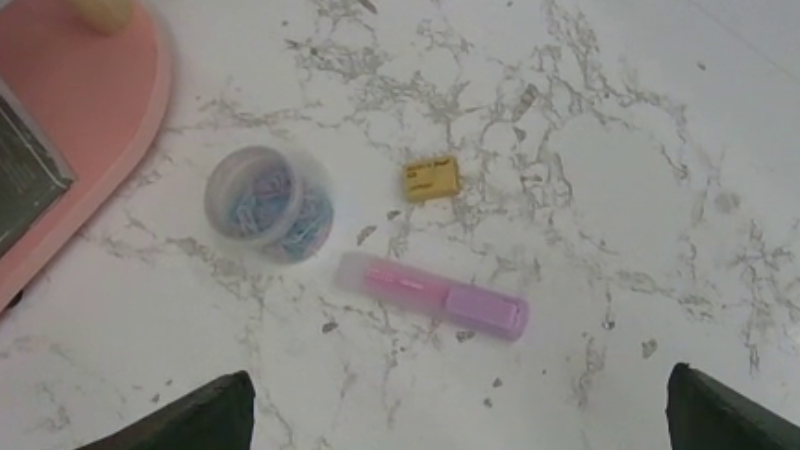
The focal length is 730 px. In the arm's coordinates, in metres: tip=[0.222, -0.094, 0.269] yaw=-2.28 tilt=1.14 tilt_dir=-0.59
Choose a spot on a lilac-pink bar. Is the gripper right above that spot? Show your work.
Lilac-pink bar: pixel (432, 297)
Spot straight below the gripper: (588, 439)
Gap right in the picture ≈ -0.085 m
Gap up in the picture ≈ 0.082 m
Picture right, in the arm's axes = (cos(yaw), sin(yaw)) = (cos(-2.28), sin(-2.28)) = (-0.651, -0.759)
Picture up, in the arm's axes = (-sin(yaw), cos(yaw)) = (0.759, -0.651)
Move = gap right · picture right + gap up · picture up = -0.085 · (-0.651, -0.759) + 0.082 · (0.759, -0.651) = (0.118, 0.011) m
Goal = tip + move = (0.222, -0.094) + (0.118, 0.011) = (0.340, -0.083) m
Length of the move = √(0.118² + 0.011²) = 0.119 m
Lined up (within 0.02 m)? 0.119 ≥ 0.02, so no
